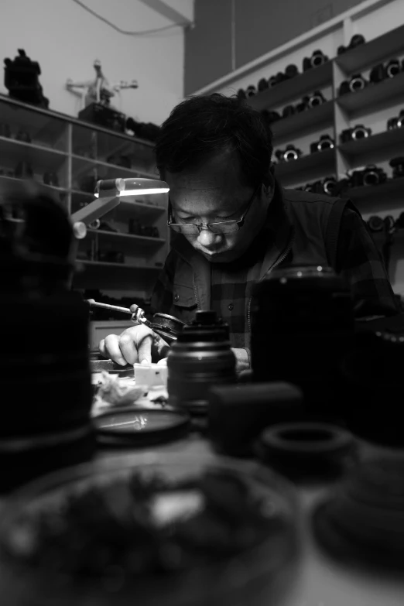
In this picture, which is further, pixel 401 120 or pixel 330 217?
pixel 401 120

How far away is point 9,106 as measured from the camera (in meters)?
3.15

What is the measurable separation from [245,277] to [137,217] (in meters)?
2.92

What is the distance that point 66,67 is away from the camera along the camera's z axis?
151 inches

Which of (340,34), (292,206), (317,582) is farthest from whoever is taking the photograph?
(340,34)

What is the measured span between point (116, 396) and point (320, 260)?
1.01 m

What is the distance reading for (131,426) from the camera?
0.52 meters

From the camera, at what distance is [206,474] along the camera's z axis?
0.95 ft

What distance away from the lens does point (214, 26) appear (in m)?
4.46

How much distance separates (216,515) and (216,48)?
197 inches

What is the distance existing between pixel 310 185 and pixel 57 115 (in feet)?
6.56

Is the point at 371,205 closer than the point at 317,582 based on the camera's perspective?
No

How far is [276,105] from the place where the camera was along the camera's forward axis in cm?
379

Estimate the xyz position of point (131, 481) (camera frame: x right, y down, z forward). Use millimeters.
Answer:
(-46, 116, 281)

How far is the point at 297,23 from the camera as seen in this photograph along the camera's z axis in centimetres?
372

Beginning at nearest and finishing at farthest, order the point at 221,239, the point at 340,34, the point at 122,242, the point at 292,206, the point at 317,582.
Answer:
1. the point at 317,582
2. the point at 221,239
3. the point at 292,206
4. the point at 340,34
5. the point at 122,242

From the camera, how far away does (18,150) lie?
3371 millimetres

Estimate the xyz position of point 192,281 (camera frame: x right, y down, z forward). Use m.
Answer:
(-0.04, -0.08, 1.64)

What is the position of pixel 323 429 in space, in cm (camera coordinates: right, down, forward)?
(11, 11, 39)

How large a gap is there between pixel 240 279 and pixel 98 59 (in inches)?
138

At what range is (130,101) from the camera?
4.30 meters

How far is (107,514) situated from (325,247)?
1.37m

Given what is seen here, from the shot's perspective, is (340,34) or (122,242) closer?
(340,34)
